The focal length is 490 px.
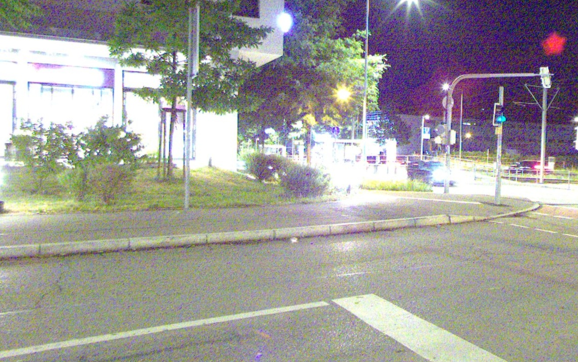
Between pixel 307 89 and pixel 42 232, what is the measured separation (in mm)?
24143

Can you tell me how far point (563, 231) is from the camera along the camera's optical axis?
9115mm

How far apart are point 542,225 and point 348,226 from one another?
13.8ft

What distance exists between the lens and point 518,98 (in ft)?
117

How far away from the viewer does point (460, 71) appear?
21.6 meters

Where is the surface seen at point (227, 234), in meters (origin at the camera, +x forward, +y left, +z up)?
(7.78, 0.92, -0.78)

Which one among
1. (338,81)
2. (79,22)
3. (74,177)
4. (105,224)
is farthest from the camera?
(338,81)

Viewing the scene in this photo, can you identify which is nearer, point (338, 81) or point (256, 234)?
point (256, 234)

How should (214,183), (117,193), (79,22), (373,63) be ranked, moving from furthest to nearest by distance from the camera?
1. (373,63)
2. (79,22)
3. (214,183)
4. (117,193)

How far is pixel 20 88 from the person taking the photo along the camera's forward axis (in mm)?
19096

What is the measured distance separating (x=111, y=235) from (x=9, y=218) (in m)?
1.91

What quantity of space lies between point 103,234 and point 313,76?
24650 millimetres

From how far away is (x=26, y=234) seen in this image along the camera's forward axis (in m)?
7.03

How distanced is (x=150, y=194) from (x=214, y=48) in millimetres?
4558

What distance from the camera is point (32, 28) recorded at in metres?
16.5

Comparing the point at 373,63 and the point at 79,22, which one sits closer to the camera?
the point at 79,22

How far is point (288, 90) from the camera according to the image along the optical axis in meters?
31.0

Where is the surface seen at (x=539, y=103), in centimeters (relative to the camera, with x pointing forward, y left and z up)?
(3633, -1933, 572)

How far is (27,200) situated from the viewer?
31.9 ft

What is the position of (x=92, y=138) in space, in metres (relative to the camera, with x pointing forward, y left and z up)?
(11.45, 4.33, 0.92)

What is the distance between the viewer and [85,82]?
19.9 metres

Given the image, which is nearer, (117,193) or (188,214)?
(188,214)

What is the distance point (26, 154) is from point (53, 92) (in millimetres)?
10020
